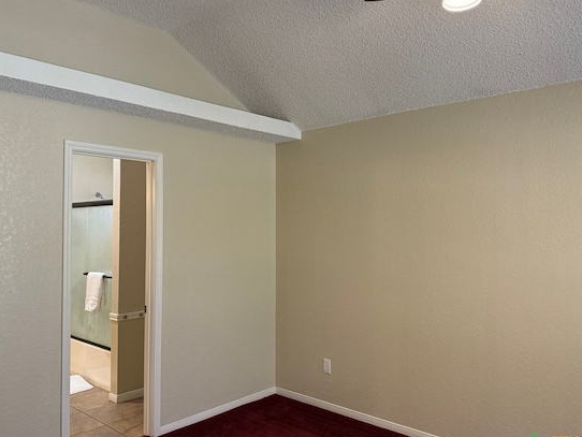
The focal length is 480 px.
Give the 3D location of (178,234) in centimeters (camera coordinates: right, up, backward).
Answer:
(-86, -12, -369)

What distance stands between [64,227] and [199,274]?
1135 millimetres

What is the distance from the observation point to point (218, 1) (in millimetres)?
3034

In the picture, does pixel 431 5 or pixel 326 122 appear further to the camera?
pixel 326 122

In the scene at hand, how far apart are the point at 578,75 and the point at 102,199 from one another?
4.59 m

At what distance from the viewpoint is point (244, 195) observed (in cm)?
421

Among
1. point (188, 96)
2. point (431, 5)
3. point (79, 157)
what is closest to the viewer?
point (431, 5)

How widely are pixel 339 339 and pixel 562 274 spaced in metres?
1.74

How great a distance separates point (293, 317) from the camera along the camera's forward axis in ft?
14.2

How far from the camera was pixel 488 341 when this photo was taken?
3240 mm

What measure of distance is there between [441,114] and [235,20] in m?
1.58

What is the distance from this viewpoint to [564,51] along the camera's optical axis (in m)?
2.76

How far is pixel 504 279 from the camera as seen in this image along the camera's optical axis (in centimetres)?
319

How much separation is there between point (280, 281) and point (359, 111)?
1.68m

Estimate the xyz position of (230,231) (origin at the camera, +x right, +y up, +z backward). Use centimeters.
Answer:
(-51, -11, -408)

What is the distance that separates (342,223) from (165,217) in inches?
55.8

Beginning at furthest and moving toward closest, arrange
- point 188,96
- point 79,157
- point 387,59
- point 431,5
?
point 79,157 > point 188,96 > point 387,59 > point 431,5

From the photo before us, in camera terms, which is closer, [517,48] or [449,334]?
[517,48]

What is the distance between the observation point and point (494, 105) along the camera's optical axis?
3.24m

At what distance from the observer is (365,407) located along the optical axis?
3.84 m

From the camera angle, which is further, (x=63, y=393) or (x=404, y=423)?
(x=404, y=423)

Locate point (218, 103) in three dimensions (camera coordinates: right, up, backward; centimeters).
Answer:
(-60, 95, -399)

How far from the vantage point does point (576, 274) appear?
292 cm
